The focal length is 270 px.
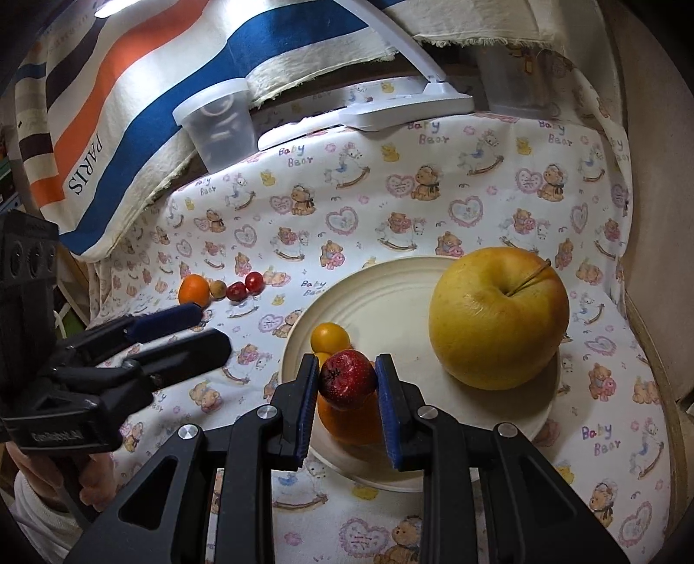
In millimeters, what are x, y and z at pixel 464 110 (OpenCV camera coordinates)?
(113, -176, 195)

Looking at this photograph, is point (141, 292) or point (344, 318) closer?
point (344, 318)

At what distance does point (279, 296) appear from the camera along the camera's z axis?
0.294 metres

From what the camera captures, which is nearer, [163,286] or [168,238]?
[168,238]

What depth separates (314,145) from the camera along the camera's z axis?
0.764 ft

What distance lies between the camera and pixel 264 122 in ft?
1.070

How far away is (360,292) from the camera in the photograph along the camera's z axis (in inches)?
9.59

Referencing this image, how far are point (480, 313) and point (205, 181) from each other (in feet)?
1.076

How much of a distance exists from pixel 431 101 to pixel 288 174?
0.162 metres

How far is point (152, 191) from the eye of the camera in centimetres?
28.4

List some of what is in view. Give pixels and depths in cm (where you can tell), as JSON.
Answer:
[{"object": "cream plate", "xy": [391, 295], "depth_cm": 24.1}, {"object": "clear plastic tub", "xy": [219, 126]}, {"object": "big yellow apple", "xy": [499, 319], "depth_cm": 11.1}, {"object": "small dark red fruit", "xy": [347, 379], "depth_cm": 11.0}]

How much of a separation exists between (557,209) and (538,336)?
0.174 m

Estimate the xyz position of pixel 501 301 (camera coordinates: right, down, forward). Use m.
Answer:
(0.076, 0.005, 0.115)

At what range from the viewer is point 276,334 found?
0.816 ft

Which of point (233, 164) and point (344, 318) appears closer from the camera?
point (344, 318)

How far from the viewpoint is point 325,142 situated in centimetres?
22.9

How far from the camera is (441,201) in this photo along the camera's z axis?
24.3cm

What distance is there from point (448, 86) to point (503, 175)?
0.109 metres
